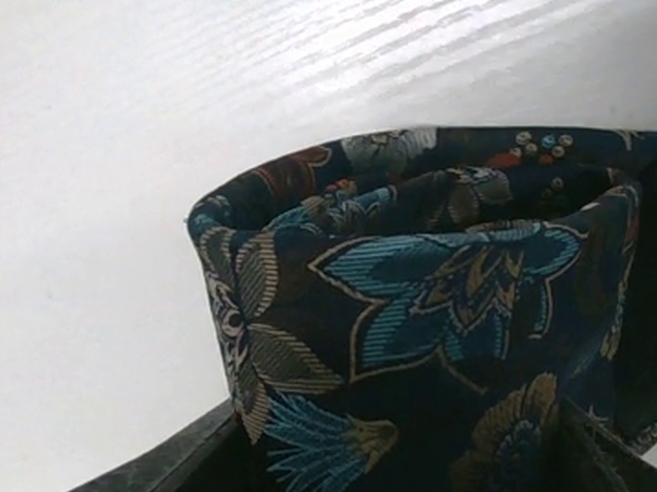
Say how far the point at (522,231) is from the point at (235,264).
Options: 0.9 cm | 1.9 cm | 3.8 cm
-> 3.8 cm
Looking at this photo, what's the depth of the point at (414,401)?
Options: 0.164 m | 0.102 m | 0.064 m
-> 0.102 m
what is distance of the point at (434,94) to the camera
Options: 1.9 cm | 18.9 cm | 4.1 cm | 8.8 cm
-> 18.9 cm
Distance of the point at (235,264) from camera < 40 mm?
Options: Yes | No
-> No
